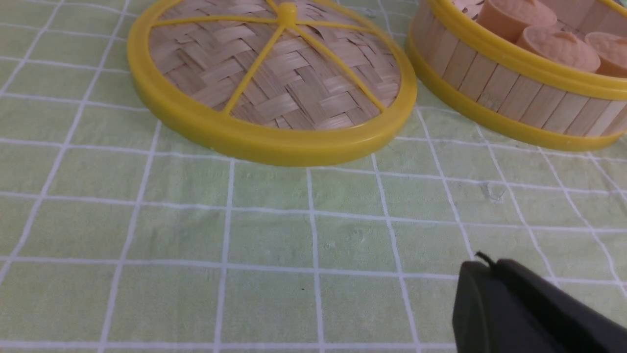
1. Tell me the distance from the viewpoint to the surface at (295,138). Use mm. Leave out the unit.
271
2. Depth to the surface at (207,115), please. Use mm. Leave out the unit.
268
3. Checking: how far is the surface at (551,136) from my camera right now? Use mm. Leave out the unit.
350
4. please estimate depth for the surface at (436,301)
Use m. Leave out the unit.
0.234
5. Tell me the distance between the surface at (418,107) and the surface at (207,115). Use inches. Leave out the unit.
6.9
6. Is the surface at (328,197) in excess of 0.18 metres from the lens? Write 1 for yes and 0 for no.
1
